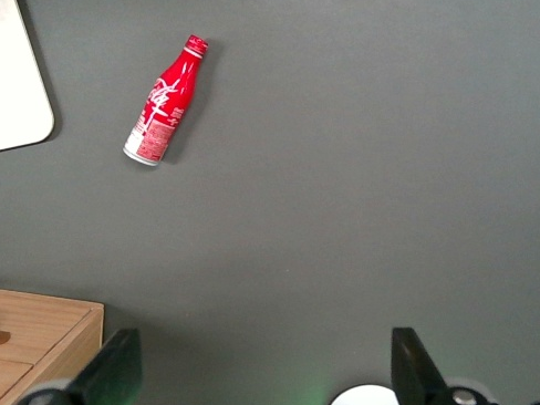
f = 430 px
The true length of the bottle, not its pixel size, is 19 cm.
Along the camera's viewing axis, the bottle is 57 cm out.
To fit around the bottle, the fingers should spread 5 cm.
